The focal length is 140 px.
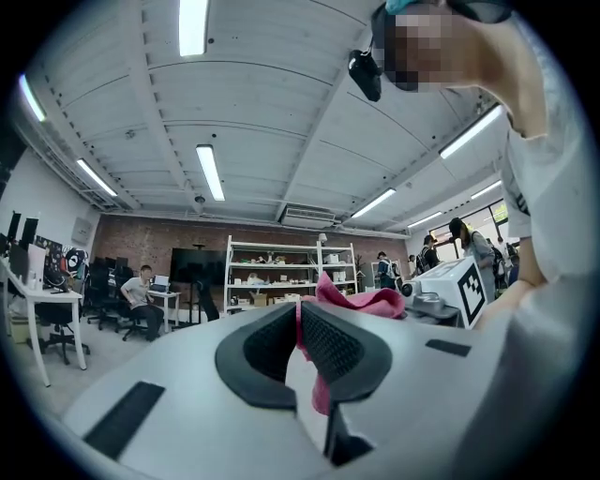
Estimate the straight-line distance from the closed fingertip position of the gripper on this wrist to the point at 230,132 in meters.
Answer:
2.264

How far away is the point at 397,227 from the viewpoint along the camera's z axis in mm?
4765

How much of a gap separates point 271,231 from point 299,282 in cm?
167.1

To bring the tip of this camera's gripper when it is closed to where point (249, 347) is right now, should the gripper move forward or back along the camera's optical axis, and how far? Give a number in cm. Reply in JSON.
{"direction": "back", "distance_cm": 3.6}

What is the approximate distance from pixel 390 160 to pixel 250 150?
7.723 feet

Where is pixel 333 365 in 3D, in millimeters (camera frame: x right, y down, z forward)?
(24, 88, 76)

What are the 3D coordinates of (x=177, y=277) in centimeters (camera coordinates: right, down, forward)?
(-258.6, 84.4, 243.7)

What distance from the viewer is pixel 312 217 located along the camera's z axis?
3.590 meters

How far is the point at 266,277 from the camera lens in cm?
335.5

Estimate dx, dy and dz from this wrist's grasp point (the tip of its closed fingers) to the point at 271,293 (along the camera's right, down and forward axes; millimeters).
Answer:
(-627, 1245, 2998)

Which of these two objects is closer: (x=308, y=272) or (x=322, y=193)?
(x=322, y=193)

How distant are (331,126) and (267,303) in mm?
3252

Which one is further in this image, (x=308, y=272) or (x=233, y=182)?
(x=308, y=272)

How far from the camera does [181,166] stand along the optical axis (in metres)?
1.943

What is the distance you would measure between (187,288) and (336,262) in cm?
370.6

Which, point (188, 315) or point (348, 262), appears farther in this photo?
point (348, 262)

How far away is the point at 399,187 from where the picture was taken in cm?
244.1

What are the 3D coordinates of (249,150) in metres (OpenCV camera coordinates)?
(-0.736, -1.334, 1.894)

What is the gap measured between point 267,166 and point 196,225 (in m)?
2.578

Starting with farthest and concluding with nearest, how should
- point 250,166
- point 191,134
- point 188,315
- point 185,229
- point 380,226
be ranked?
point 380,226 → point 185,229 → point 188,315 → point 250,166 → point 191,134

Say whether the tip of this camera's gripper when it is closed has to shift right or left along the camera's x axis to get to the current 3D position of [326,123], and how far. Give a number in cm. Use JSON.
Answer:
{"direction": "right", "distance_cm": 33.1}

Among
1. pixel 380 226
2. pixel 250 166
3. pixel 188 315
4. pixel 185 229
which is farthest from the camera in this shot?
pixel 380 226

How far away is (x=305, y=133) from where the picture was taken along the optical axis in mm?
1677

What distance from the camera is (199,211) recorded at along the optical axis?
10.510 ft

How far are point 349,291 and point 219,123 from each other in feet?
13.822

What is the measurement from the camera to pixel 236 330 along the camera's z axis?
0.258 ft

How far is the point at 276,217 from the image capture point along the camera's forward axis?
3.835m
